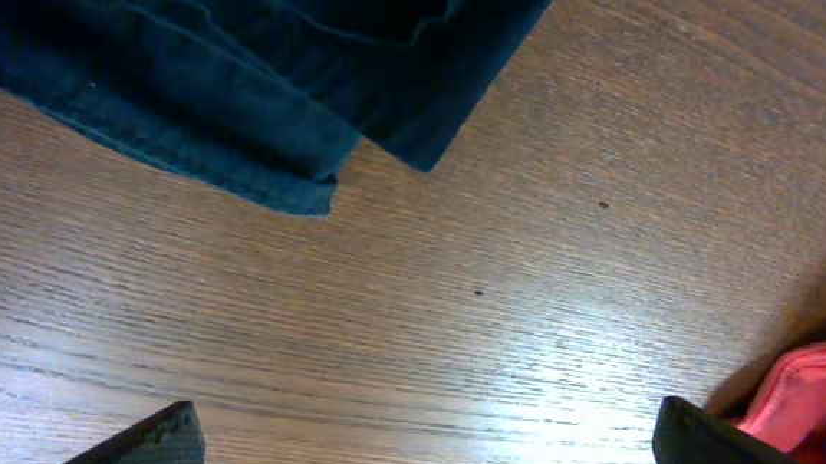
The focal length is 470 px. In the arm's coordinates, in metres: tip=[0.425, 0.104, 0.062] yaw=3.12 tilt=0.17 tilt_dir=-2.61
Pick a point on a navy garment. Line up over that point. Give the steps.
Navy garment: at (259, 72)
Where the gripper would land: (401, 283)
Error right in the picture ≈ -0.032 m
Error up in the picture ≈ 0.067 m
Picture right, in the arm's axes = (cos(yaw), sin(yaw)) = (cos(3.12), sin(3.12)) = (-1.000, 0.022)
Picture up, in the arm's axes = (-sin(yaw), cos(yaw)) = (-0.022, -1.000)
Move = error right × picture right + error up × picture up = -0.032 × (-1.000, 0.022) + 0.067 × (-0.022, -1.000) = (0.031, -0.068) m
New position = tip + move = (0.425, 0.104) + (0.031, -0.068) = (0.456, 0.036) m
Distance to move = √(0.031² + (-0.068)²) = 0.075 m
Lined up before the move (within 0.02 m)? 0.075 ≥ 0.02, so no
